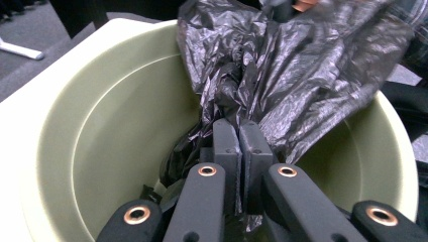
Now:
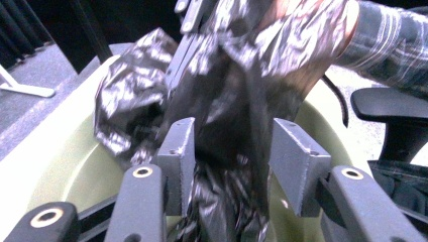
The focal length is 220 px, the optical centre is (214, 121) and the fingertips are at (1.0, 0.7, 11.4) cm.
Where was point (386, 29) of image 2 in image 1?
[419, 7]
